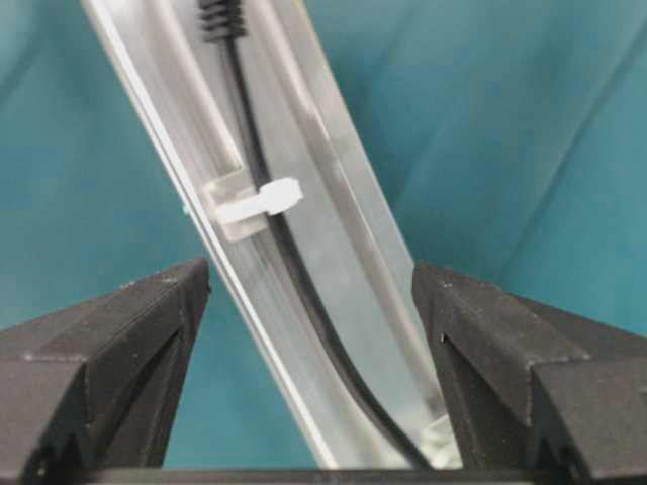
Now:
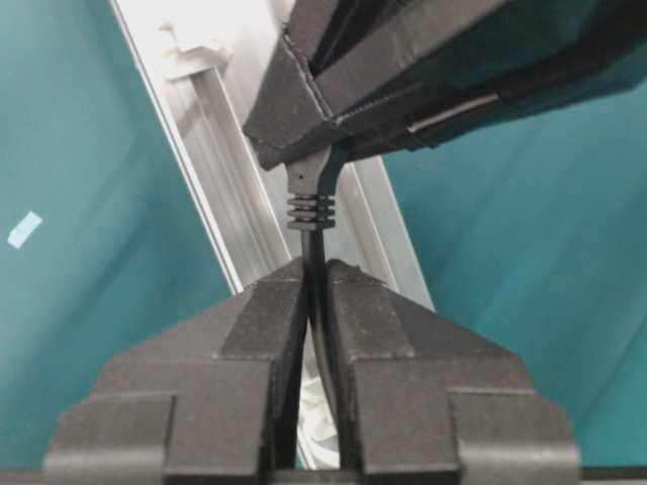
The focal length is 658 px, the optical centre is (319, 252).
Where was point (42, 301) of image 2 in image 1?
out of view
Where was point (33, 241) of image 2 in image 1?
out of view
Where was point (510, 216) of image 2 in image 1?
[418, 31]
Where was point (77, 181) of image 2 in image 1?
out of view
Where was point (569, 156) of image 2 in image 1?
out of view
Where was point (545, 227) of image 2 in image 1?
[457, 42]
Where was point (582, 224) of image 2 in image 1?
[495, 38]
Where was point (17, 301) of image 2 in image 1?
out of view
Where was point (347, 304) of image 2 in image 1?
on the gripper
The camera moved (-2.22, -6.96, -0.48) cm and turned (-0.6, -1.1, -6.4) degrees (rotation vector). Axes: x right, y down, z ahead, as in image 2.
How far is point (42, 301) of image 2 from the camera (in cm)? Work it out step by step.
Same point in image 1: out of view, so can't triangulate
Estimated depth ≈ 21.3 cm
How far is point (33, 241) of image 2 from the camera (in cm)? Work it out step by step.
Same point in image 1: out of view, so can't triangulate
Estimated depth ≈ 21.0 cm
